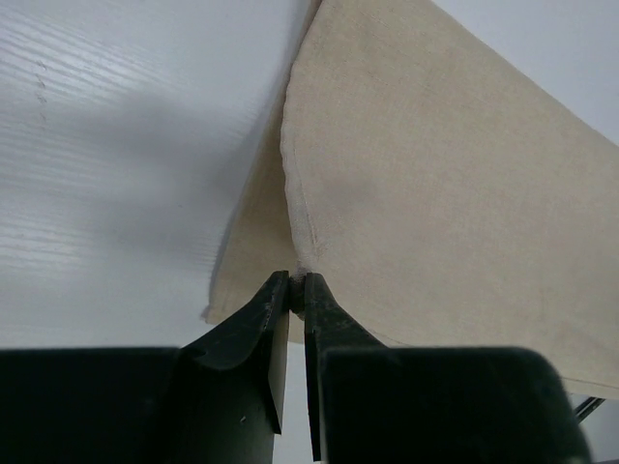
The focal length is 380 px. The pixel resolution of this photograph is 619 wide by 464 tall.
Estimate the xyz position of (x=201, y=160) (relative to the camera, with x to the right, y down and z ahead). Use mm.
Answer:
(-63, -44, 217)

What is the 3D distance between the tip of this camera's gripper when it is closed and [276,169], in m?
0.104

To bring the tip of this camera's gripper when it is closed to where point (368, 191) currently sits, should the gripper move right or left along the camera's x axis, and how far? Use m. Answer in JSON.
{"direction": "right", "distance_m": 0.043}

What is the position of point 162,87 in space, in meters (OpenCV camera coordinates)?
(-0.079, -0.079, 0.198)

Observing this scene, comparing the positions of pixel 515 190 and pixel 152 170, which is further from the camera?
pixel 515 190

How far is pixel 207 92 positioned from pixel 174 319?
0.138m

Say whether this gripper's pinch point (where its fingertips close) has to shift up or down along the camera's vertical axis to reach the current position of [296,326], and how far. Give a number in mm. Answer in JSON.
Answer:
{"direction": "down", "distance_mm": 47}

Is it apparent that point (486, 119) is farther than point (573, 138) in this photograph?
No

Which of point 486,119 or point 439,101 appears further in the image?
point 486,119

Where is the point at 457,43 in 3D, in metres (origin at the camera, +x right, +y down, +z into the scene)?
(0.098, -0.130, 0.252)

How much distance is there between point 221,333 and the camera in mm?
85

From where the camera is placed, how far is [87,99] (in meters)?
0.185

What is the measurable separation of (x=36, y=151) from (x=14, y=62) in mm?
39

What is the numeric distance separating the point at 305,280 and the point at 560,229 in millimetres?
313

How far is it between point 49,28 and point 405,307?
0.269 m

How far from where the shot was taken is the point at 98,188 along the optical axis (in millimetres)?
199

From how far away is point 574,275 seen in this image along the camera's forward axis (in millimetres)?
371

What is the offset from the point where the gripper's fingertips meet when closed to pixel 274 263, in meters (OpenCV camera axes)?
(-0.020, 0.001, 0.105)

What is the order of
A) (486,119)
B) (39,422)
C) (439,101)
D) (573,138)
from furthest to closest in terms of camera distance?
1. (573,138)
2. (486,119)
3. (439,101)
4. (39,422)

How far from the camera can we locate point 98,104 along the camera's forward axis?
18.8 centimetres

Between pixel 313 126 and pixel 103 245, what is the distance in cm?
13.7

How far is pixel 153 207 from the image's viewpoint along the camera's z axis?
0.699 ft

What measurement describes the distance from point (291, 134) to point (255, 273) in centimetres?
9.2

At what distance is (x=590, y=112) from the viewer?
34.5 centimetres

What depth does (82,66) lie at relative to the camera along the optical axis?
7.12 inches

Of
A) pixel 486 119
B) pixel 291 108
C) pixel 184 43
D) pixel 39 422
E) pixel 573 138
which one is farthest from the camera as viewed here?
pixel 573 138

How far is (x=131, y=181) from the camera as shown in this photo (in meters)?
0.204
